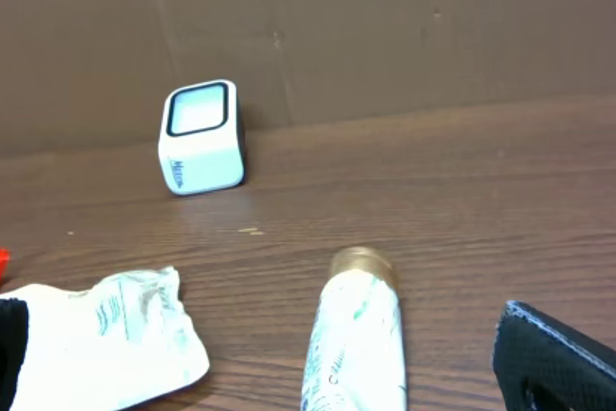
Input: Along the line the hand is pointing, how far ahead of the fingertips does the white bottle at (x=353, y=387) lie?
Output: 9.6 cm.
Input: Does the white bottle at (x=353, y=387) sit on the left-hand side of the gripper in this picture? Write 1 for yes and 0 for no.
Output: 0
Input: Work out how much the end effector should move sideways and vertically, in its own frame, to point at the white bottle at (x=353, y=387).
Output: Right by 4.7 cm, down by 13.4 cm.
